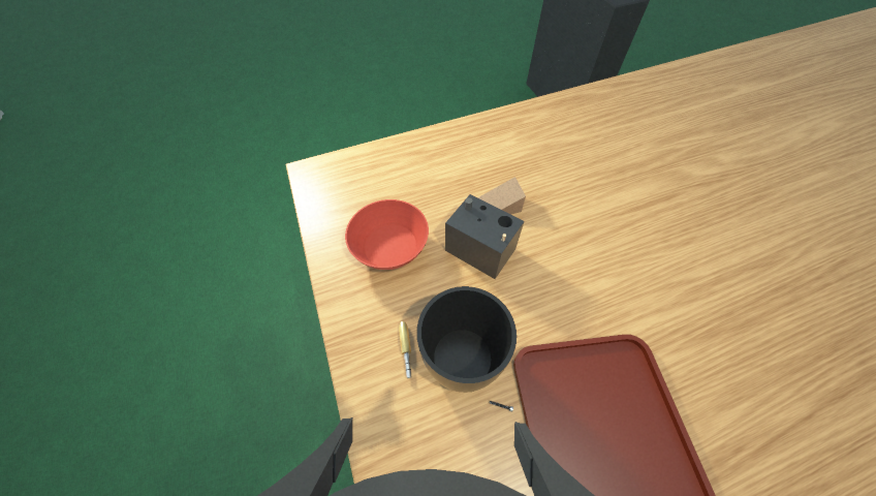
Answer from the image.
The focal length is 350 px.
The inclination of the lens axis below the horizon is 57°.
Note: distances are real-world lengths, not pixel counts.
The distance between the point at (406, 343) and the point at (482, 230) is 16.9 cm.
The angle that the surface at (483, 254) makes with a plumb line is 0°.
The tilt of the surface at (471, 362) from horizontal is 0°.
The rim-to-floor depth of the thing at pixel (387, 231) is 3.6 cm.
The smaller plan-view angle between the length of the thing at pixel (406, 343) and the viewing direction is 8°.
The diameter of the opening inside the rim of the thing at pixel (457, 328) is 9.0 cm.
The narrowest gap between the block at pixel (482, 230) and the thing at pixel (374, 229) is 2.3 cm.
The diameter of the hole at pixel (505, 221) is 1.9 cm.
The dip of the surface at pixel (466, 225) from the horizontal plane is 1°.
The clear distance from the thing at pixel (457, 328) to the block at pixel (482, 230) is 6.9 cm.
